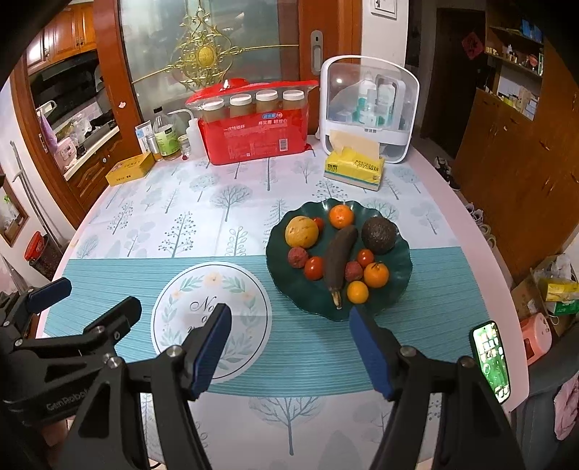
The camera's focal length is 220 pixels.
I'm wondering how far point (422,192) is from point (206,253). [inches]
Answer: 20.4 in.
How far apart, point to point, are point (338,122) and point (284,188)? [inches]
Answer: 8.7 in.
From where the camera is, is point (206,253) the more distant one compared to point (446,109)?
Answer: No.
How far into the scene is point (338,122), counting from the camera? [inches]
Answer: 18.6 in.
Tell me the distance from the viewpoint to point (323,124). [inches]
Answer: 19.5 in.
how far between point (446,109) and point (323,124)
[inches]
Answer: 104.3 in.
